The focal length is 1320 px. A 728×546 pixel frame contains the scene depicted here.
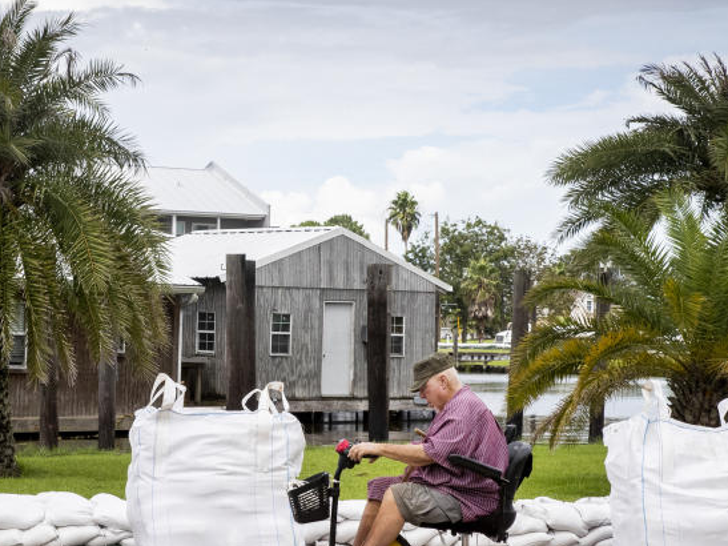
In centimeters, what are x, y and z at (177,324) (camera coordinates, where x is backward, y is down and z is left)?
(-2748, 107, 390)

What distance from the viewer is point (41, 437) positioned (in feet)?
64.5

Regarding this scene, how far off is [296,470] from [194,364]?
22334 mm

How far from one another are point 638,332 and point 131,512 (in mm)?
6861

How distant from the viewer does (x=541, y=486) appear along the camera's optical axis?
552 inches

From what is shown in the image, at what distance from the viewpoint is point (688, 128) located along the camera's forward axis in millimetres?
20215

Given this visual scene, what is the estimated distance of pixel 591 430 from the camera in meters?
23.0

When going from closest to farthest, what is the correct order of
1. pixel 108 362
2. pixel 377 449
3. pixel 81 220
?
pixel 377 449, pixel 81 220, pixel 108 362

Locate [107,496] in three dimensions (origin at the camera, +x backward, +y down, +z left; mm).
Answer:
(-9653, 1650, 1899)

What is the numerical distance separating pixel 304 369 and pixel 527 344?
58.2ft

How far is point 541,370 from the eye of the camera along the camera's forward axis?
1398 centimetres

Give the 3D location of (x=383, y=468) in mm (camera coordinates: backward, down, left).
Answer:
(-16535, 2440, -249)

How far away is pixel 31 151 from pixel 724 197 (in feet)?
34.4

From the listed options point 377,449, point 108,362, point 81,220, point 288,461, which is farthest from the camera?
point 108,362

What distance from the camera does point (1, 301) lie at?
13881mm

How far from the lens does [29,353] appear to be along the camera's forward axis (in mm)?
14077

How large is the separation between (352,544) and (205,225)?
136ft

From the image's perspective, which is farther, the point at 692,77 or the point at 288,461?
the point at 692,77

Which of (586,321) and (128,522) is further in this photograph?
(586,321)

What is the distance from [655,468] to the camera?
29.7 ft

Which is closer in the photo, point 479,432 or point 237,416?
point 479,432

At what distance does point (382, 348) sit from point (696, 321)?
21.9ft

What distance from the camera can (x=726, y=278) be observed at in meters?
13.8
